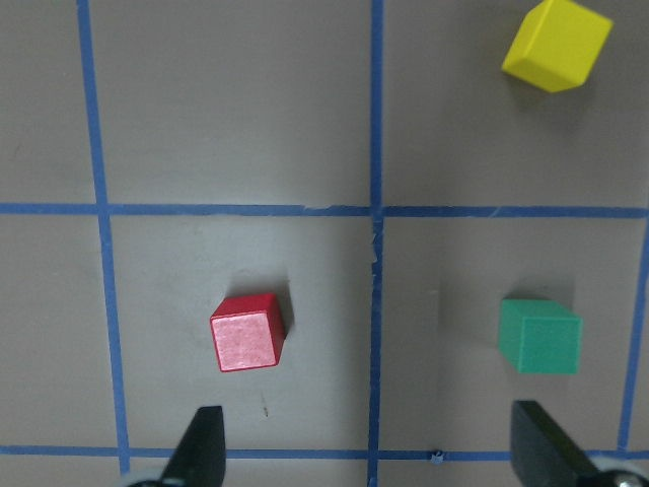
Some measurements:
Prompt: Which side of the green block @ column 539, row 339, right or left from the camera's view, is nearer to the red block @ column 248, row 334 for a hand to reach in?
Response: left

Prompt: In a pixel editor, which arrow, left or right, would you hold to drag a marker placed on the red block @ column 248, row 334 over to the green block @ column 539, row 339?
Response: right

